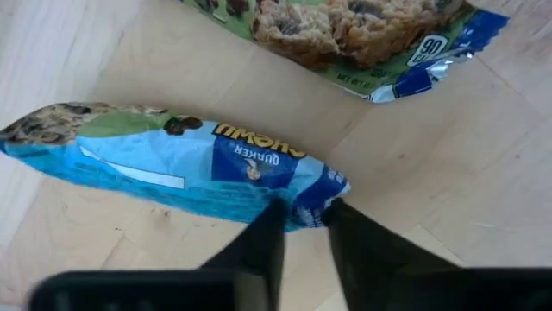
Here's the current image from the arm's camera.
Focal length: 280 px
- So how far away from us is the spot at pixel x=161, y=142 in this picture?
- roughly 9.4 cm
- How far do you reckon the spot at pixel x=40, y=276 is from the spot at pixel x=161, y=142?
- roughly 13.1 cm
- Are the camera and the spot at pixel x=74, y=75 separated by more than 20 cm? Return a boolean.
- false
